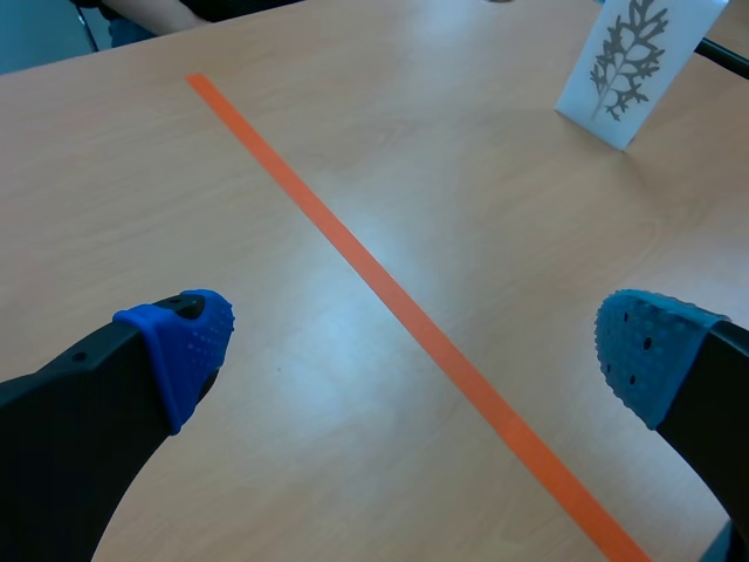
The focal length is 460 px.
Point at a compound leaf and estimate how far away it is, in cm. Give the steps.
Pixel: (632, 64)
Endpoints: (602, 51), (657, 70)
Size in pixels = √((657 − 602)² + (70 − 51)²) = 58 px
True size ≈ 5.5 cm
Distance from the camera = focal length × true size ÷ size in pixels = 460 × 5.5 ÷ 58 = 43.6 cm
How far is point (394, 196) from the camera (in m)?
0.416
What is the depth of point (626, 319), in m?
0.098
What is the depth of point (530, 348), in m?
0.337
